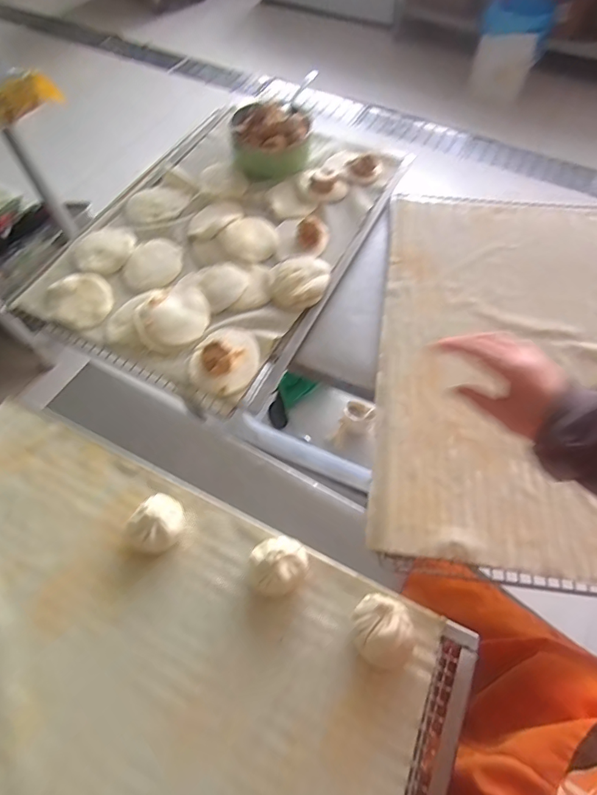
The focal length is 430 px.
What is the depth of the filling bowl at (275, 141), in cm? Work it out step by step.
Edges: (231, 141), (309, 141)
True size ≈ 13.8 cm
Size in the image = 309 - 231 = 78 px
Depth = focal length * true size / size in the image = 430 * 13.8 / 78 = 76.1 cm
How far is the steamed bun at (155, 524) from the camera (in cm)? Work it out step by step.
Edges: (158, 493), (158, 555)
True size ≈ 6.4 cm
Size in the image = 555 - 493 = 62 px
Depth = focal length * true size / size in the image = 430 * 6.4 / 62 = 44.4 cm
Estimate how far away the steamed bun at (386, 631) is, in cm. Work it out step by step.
Edges: (382, 594), (382, 669)
True size ≈ 6.7 cm
Size in the image = 669 - 594 = 75 px
Depth = focal length * true size / size in the image = 430 * 6.7 / 75 = 38.4 cm
